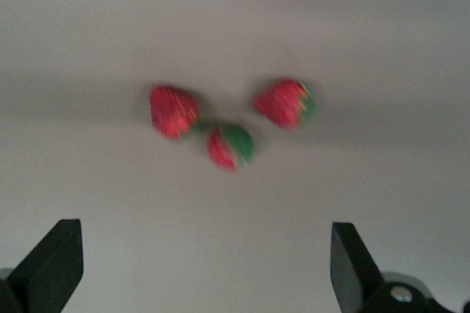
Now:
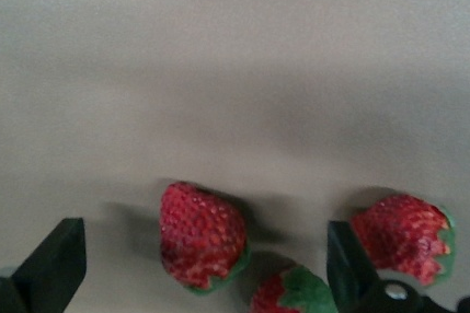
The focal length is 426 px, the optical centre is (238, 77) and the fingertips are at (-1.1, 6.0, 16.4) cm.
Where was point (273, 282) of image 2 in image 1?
[216, 134]
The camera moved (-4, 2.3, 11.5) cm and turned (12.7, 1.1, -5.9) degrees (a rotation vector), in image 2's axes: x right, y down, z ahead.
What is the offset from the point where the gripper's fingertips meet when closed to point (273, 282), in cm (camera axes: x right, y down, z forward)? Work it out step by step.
Same point in image 1: (216, 134)
Lens distortion: small
Without the rotation = (216, 134) rotated by (-12.7, -1.1, 5.9) degrees = (195, 232)
Parallax in x = 195 - 273 = -78 px
Pixels from centre = 195 - 238 = -43 px
Depth = (focal length * move right - pixels from centre * move ahead) / parallax = (426 * (-4) - (-43) * 11.5) / (-78) = (-1704 - (-494.5)) / (-78) = -1209.5 / (-78) = 15.5 cm
Right of the camera = (x - centre x) * depth / focal length = (273 - 238) * 15.5 / 426 = 1.3 cm
Down from the camera = (y - centre y) * depth / focal length = (282 - 77) * 15.5 / 426 = 7.5 cm
From the fingertips = (right, down, depth) - fingertips = (1.3, 7.5, 15.5) - (-1.1, 6.0, 16.4) = (2.4, 1.5, -0.9) cm
Between the fingers? maybe
